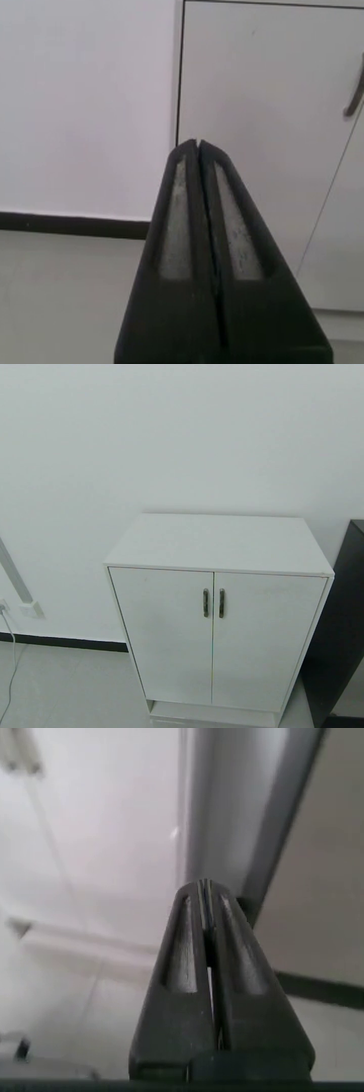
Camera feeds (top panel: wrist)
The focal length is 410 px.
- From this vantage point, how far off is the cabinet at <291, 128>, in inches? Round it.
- Depth: 20 inches.
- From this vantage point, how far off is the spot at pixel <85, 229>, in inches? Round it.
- Depth: 40 inches.
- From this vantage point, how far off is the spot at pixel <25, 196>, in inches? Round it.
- Depth: 37 inches.
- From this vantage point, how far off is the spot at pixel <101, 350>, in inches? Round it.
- Depth: 33 inches.
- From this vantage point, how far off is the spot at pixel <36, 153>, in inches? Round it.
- Depth: 34 inches.
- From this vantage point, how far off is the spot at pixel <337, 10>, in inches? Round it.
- Depth: 16 inches.
